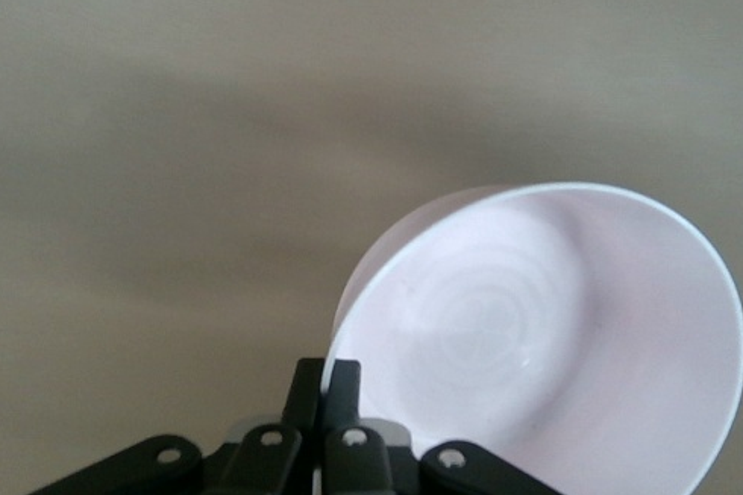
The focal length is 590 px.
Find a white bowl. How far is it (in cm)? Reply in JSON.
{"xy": [552, 324], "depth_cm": 20.1}
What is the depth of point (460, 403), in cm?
20.4
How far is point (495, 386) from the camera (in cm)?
20.4
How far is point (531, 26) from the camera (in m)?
0.318
